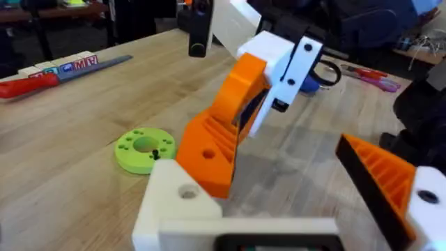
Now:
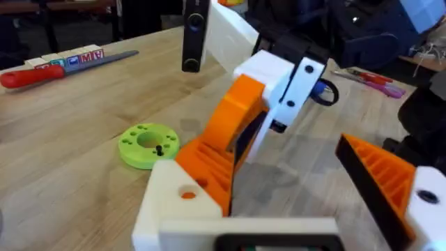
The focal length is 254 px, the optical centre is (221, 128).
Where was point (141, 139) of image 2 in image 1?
[138, 144]
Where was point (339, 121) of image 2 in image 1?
[336, 117]
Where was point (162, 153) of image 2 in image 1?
[158, 157]
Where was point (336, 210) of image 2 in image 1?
[335, 206]
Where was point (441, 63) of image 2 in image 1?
[436, 55]
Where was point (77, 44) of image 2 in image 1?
[71, 51]
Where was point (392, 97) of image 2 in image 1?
[387, 91]
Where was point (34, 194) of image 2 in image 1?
[32, 204]
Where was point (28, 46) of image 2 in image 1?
[23, 55]
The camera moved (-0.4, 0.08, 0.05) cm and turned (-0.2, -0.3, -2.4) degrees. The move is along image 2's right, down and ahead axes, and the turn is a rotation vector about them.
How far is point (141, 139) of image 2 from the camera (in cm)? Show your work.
In image 1: (138, 144)
Lens distortion: small
With the camera's turn undone = (138, 144) rotated by (0.2, 0.3, 2.4) degrees = (139, 140)
Disparity in x = 139 - 141 = -2 px, too small to triangulate
Depth ~ 39.4 cm
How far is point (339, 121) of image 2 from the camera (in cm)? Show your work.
In image 1: (336, 117)
Lens distortion: small
With the camera's turn undone = (336, 117) rotated by (0.2, 0.3, 2.4) degrees = (338, 121)
Disparity in x = 338 - 339 = -1 px, too small to triangulate
Depth ~ 54.7 cm
